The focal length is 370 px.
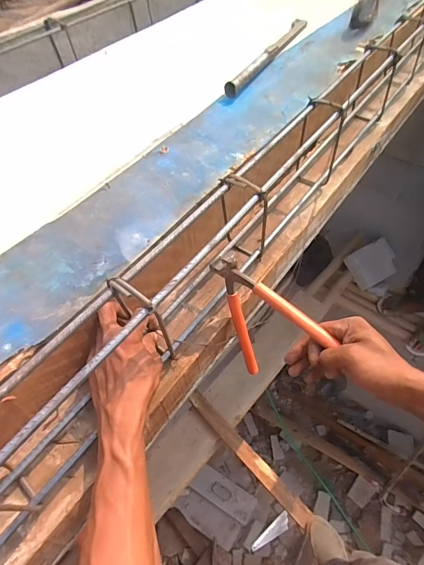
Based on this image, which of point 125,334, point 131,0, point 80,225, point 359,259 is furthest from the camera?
point 359,259

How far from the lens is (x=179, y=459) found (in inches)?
55.89

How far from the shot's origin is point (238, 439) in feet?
4.651

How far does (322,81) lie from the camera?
2.537ft

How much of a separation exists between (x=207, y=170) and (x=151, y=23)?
0.632 m

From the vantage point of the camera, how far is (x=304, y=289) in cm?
177.9

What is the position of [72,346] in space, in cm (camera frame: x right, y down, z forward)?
(-17.5, 8.0, 46.4)

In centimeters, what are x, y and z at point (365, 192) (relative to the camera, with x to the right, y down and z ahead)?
(75.4, -44.5, 181.9)

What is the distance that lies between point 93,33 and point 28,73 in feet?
0.667

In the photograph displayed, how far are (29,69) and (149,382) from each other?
81.0 cm

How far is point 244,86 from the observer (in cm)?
72.8

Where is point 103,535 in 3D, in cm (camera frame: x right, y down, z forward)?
(-9.9, 22.9, 33.5)

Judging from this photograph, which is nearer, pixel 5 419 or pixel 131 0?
pixel 5 419

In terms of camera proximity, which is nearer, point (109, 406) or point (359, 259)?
point (109, 406)

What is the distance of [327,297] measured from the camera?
180.3 centimetres

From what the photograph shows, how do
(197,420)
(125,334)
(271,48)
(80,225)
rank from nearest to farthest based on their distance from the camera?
(125,334) < (80,225) < (271,48) < (197,420)

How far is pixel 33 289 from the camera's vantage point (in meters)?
0.462

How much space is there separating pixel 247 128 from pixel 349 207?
1.395 m

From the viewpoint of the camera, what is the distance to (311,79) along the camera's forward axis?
0.778 metres

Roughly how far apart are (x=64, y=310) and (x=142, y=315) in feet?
0.397

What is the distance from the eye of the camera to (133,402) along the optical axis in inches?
15.93

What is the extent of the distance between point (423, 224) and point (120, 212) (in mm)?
1613
